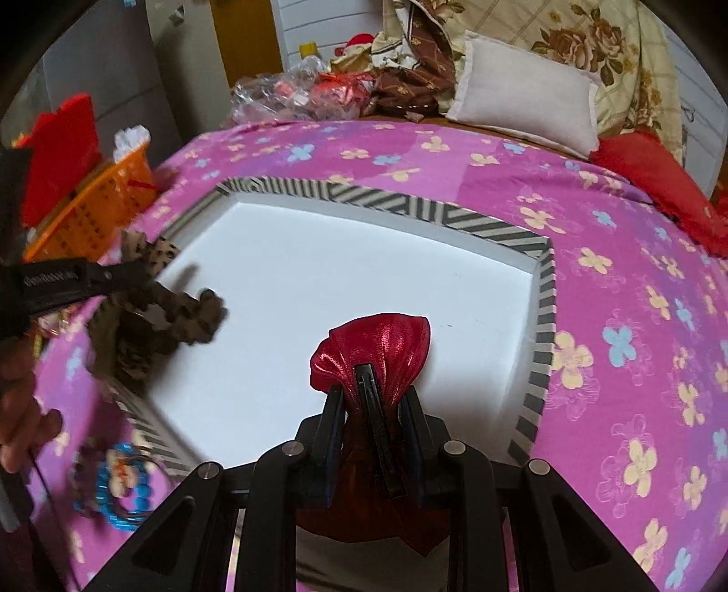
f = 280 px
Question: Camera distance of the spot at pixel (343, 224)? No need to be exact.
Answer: 9 inches

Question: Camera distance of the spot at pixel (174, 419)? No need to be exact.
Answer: 6 inches

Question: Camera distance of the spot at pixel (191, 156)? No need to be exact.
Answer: 18 inches

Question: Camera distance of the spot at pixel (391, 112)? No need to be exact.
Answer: 23 inches

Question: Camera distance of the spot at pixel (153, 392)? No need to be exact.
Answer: 6 inches

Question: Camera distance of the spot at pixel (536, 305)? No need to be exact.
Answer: 6 inches

